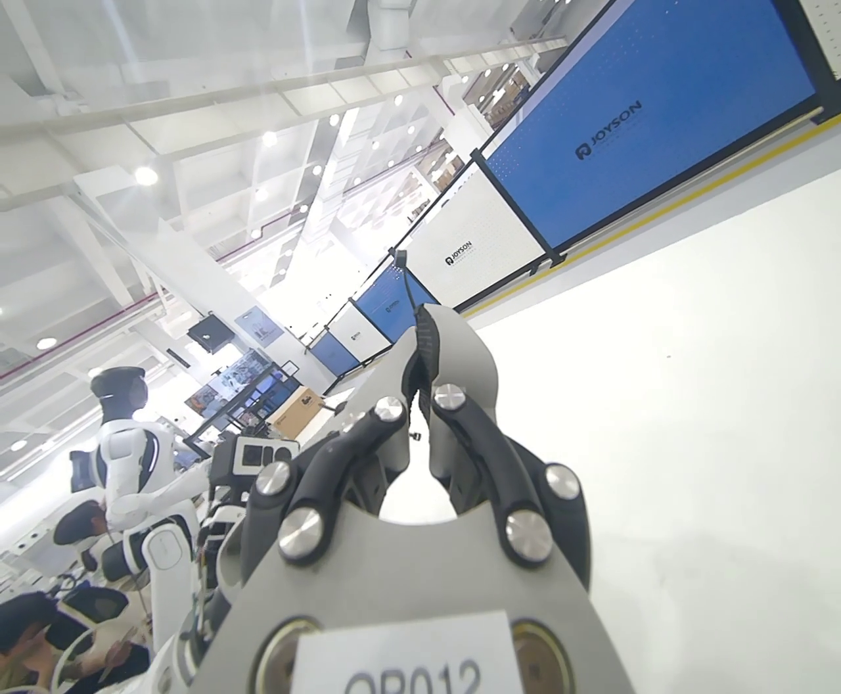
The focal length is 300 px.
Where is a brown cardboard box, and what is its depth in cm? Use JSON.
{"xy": [296, 413], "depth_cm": 160.6}
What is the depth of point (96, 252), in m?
4.485
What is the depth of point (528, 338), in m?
0.478
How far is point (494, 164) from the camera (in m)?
2.115
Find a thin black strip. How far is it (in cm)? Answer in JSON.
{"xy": [480, 160], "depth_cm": 214.2}
